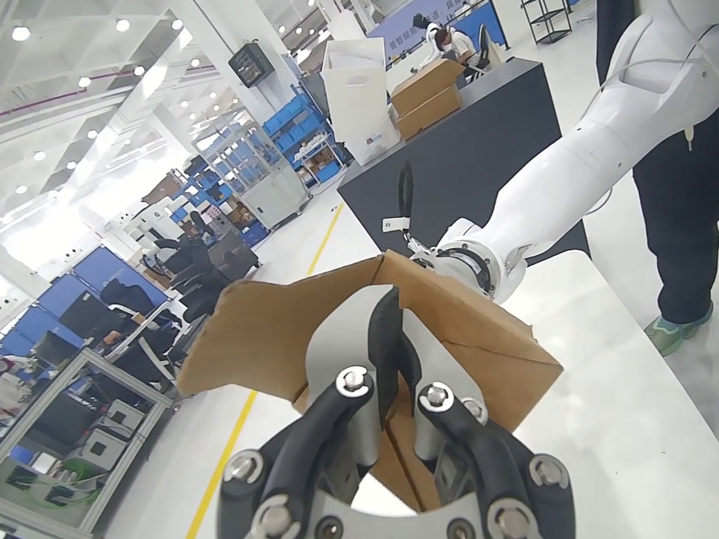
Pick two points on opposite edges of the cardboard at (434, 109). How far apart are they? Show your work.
Physical size ≈ 21.5 cm
Opposite edges: (399, 131), (459, 94)
Size in the image = √((459 − 399)² + (131 − 94)²) = 70 px
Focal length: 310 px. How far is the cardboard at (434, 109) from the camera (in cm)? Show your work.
Depth = focal length × physical size / size in the image = 310 × 21.5 / 70 = 95.2 cm
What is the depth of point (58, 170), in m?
5.840
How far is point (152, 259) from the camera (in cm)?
411.4
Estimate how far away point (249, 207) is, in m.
5.851
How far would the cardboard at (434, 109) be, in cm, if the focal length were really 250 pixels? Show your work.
Depth = focal length × physical size / size in the image = 250 × 21.5 / 70 = 76.8 cm
